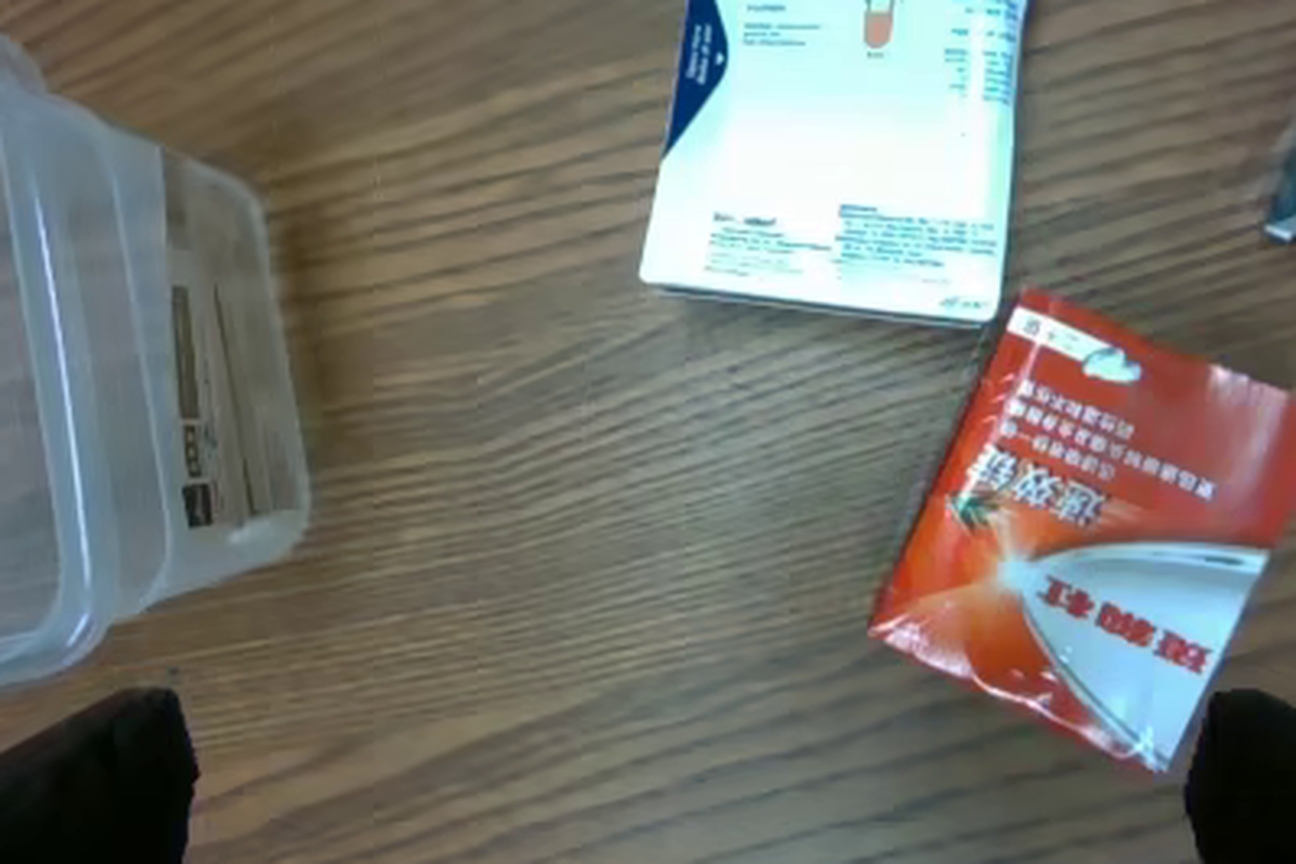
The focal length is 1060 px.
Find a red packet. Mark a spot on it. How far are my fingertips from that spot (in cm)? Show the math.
Where the fingertips would meet: pixel (673, 749), depth ≈ 9.5 cm
Red packet: pixel (1128, 462), depth ≈ 22.9 cm
Forward = object depth - fingertip depth = 22.9 - 9.5 = 13.4 cm
Right of the fingertips ≈ 9.9 cm
Down from the fingertips ≈ -1.3 cm
Total distance = sqrt(forward^2 + right^2 + down^2) = sqrt(13.4^2 + 9.9^2 + (-1.3)^2) = 16.7 cm
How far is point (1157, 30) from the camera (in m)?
0.26
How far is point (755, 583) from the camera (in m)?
0.28
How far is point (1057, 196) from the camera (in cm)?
26.2
